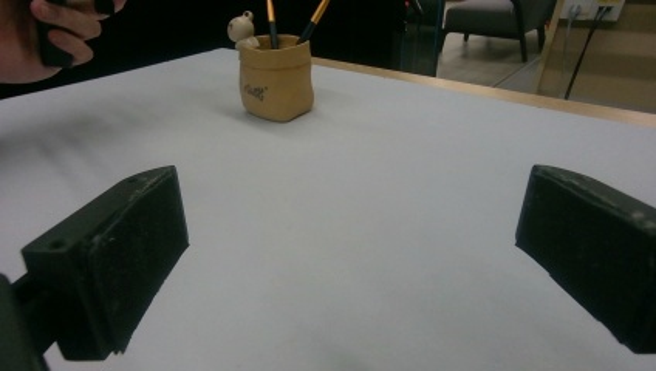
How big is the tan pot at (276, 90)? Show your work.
True size ≈ 7.5 cm
Opposite edges: (240, 78), (310, 78)
Size in the image = 310 - 240 = 70 px
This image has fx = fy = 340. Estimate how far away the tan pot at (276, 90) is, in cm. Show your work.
Depth = focal length × true size / size in the image = 340 × 7.5 / 70 = 36.4 cm
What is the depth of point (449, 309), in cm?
16.7
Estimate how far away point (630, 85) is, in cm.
119.7
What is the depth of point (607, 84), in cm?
123.9
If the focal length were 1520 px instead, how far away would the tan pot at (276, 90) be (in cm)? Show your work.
Depth = focal length × true size / size in the image = 1520 × 7.5 / 70 = 162.9 cm
